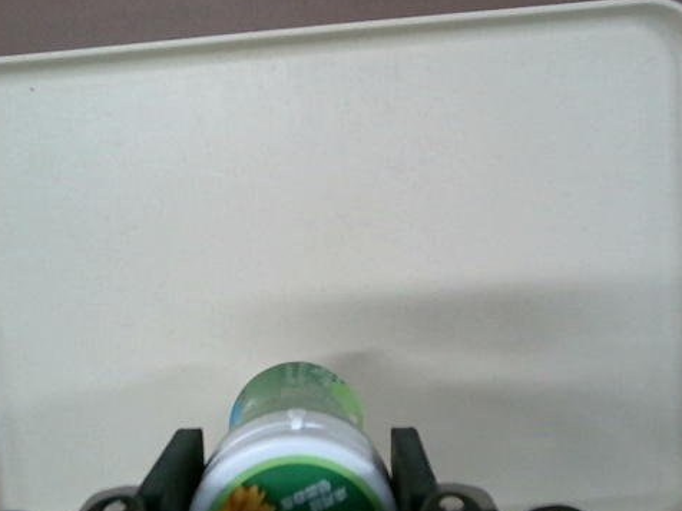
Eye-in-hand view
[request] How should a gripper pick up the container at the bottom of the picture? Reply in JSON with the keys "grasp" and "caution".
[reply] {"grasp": "close the jaws evenly on opposite sides of the container", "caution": "use moderate force so the plastic isn't squashed and the lid doesn't pop open"}
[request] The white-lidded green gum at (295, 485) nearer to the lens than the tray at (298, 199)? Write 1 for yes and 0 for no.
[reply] 1
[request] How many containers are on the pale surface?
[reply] Just one
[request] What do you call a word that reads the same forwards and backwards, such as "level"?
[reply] A word that reads the same in both directions is called a palindrome.
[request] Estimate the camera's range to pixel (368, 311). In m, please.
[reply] 0.283 meters.
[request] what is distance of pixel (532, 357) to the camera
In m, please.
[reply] 0.285 meters.
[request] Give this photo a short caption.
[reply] Gripper around a container on a pale tray
